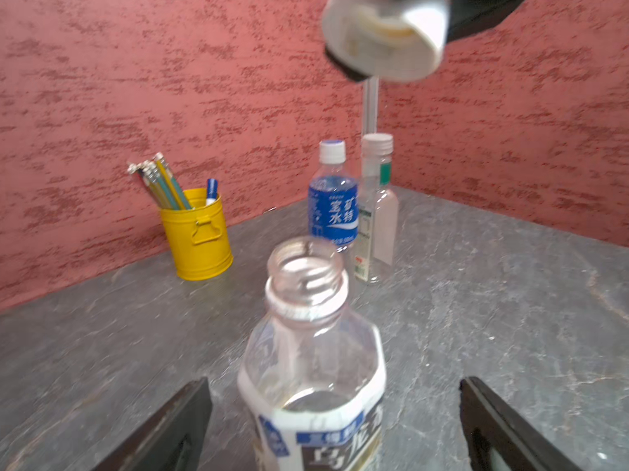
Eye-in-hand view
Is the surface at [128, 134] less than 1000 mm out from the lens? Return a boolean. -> true
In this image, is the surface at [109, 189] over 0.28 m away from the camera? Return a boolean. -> true
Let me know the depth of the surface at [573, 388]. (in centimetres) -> The depth is 26.8 cm.
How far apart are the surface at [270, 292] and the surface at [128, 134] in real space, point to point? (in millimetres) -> Roughly 522 mm in a straight line.
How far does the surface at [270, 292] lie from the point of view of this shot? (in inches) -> I'd say 4.2 in.
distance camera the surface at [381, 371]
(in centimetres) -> Roughly 11.2 cm.
